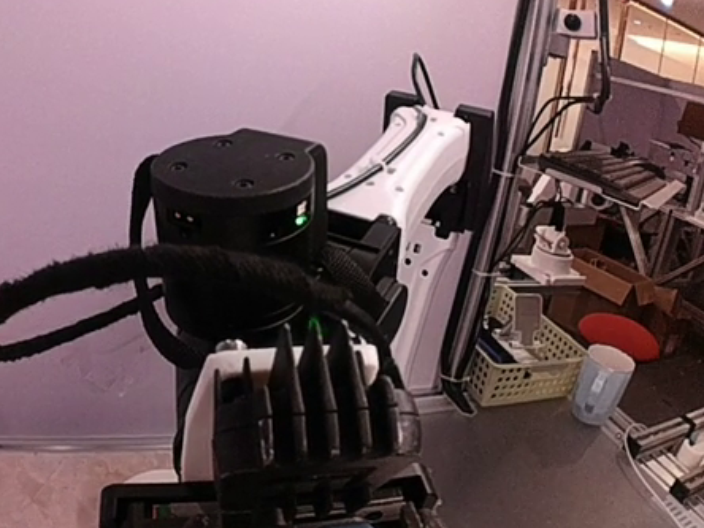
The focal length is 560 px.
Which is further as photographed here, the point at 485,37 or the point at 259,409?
the point at 485,37

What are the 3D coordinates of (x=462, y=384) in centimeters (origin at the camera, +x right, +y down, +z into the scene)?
(17.3, 18.7, 85.0)

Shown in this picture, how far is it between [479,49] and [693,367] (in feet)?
9.34

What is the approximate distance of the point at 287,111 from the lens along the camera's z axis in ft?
2.00

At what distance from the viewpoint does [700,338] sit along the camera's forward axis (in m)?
3.01

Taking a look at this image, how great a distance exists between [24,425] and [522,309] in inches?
32.24

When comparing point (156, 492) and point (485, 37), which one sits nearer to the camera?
point (156, 492)

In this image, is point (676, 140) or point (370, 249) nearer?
point (370, 249)

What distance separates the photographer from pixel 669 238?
3283 mm

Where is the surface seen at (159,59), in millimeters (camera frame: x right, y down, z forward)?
(-198, -213, 532)

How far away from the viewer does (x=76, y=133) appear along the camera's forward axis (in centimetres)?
52.8

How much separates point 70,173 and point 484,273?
0.56 m

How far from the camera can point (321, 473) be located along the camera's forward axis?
0.288 feet

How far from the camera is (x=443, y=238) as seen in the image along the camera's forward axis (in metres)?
0.49

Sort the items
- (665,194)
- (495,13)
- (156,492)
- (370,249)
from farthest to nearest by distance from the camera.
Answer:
(665,194)
(495,13)
(370,249)
(156,492)

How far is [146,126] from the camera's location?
555 mm

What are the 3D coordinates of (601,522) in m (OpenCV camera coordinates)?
(0.325, 0.328, 0.619)

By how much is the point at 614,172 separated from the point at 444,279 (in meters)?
0.29

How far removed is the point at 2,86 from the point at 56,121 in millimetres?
71

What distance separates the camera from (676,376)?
102.01 inches

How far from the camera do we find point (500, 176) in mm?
735

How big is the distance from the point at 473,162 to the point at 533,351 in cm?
62.2

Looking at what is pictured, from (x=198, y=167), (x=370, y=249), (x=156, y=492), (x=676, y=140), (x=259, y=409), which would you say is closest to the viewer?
(x=259, y=409)
